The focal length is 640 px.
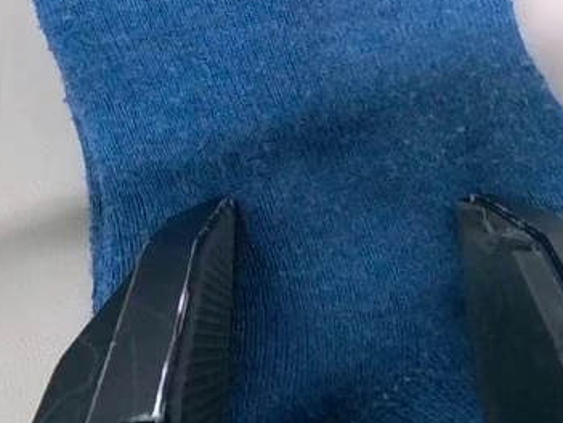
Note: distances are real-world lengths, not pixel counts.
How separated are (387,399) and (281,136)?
41 mm

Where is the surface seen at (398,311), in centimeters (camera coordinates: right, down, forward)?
(1.7, 1.5, 9.4)

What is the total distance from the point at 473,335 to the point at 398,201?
0.075ft

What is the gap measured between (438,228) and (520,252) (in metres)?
0.024

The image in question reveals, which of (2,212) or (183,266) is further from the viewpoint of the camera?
(2,212)

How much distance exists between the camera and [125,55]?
9.7 centimetres

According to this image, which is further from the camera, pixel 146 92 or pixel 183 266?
pixel 146 92

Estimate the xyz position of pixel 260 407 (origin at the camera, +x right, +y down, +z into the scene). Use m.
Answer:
(-0.003, 0.027, 0.090)

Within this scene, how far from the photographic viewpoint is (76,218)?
0.104m

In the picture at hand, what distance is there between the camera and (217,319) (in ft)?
0.254

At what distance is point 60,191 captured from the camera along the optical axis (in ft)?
0.347

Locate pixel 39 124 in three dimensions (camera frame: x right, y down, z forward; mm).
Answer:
(-42, -15, 110)

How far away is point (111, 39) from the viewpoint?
0.098 metres

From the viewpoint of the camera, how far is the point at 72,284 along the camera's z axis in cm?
10.2

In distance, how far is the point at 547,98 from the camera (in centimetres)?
10.0

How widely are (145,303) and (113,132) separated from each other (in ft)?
0.118

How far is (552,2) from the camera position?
0.118 metres

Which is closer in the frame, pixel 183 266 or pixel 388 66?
pixel 183 266

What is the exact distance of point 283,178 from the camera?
0.097 meters

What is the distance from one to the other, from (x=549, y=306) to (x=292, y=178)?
43 mm

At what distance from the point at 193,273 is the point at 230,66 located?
0.039 metres
